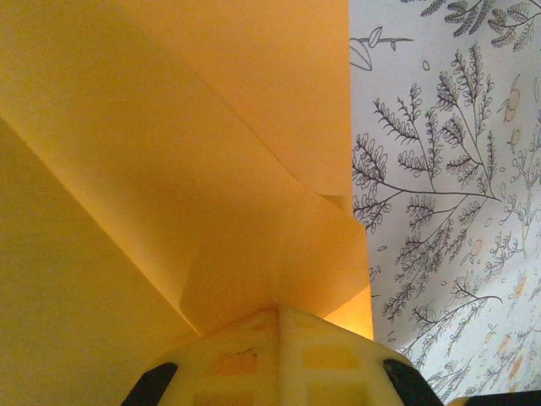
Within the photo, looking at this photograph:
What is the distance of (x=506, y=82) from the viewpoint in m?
0.13

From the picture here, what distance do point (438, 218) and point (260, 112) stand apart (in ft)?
0.31

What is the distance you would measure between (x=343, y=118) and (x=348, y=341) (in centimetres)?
5.5

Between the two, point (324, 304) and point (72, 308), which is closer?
point (72, 308)

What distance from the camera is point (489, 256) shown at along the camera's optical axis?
17.4cm

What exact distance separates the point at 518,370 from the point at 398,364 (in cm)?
31.5

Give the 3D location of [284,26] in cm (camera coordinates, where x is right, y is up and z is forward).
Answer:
(0.2, 3.7, 6.9)

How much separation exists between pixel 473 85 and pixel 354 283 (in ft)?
0.28

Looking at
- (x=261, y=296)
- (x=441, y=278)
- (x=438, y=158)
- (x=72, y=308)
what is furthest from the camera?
(x=441, y=278)

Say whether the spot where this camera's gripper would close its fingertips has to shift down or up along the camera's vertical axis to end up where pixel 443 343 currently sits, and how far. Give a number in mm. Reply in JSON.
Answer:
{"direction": "down", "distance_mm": 39}

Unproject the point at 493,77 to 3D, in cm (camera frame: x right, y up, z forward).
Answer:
(8.5, 4.9, 12.6)

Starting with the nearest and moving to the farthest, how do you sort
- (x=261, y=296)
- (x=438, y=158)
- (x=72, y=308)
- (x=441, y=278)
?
(x=72, y=308)
(x=261, y=296)
(x=438, y=158)
(x=441, y=278)

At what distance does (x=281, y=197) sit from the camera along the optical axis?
0.08 m

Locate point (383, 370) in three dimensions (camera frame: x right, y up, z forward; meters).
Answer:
(0.020, -0.030, 0.059)

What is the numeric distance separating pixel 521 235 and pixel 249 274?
0.626ft

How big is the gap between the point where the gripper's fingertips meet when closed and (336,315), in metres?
0.02

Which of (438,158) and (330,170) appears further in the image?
(438,158)

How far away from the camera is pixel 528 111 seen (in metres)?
0.15

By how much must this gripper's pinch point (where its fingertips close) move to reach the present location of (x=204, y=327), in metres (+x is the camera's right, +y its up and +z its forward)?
(-0.018, 0.005, -0.016)

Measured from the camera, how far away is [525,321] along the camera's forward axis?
25.4 centimetres

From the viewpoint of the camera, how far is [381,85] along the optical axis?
0.304 ft

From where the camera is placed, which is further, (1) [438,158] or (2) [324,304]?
(1) [438,158]

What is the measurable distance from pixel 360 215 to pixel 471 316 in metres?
0.13

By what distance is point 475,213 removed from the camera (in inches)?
5.90

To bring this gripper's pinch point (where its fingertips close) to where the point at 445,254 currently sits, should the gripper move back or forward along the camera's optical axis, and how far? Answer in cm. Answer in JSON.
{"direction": "forward", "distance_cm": 5.0}

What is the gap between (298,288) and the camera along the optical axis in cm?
9.2

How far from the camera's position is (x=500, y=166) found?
152 millimetres
